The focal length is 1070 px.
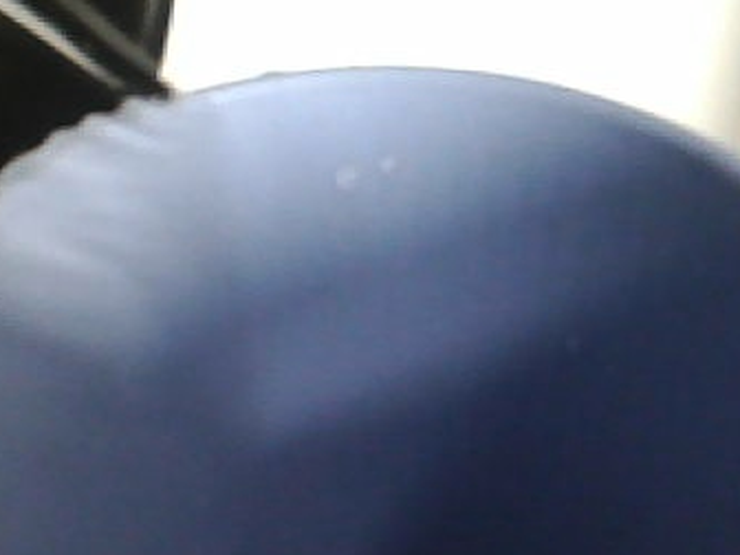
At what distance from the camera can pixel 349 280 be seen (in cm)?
13.6

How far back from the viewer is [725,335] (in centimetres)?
11.0

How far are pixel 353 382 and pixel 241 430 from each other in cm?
1.6

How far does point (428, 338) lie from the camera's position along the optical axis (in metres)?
0.138

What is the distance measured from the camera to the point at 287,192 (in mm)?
128

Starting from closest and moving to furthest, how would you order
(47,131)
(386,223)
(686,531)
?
1. (686,531)
2. (386,223)
3. (47,131)

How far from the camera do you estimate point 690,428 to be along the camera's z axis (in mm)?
114

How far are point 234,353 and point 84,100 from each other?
2.13 inches

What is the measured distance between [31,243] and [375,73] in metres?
0.042

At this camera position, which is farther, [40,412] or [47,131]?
[47,131]

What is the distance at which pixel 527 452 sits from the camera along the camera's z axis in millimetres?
136

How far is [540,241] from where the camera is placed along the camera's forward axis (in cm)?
12.7

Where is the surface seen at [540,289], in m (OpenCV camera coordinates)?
(0.021, 0.001, 0.130)

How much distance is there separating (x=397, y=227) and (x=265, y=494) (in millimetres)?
39

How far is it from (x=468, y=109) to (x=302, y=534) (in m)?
0.061

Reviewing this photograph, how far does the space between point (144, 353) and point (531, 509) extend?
52 millimetres

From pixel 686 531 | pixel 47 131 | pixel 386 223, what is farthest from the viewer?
pixel 47 131

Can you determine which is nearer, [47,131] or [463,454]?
[463,454]

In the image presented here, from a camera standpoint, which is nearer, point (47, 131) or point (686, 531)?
point (686, 531)

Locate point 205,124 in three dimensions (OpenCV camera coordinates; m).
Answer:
(-0.019, -0.017, 0.124)

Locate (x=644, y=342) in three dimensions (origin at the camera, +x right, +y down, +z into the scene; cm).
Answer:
(3.1, 0.7, 12.0)

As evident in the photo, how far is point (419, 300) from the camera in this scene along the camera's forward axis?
0.137 m

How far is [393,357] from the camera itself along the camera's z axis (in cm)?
14.0
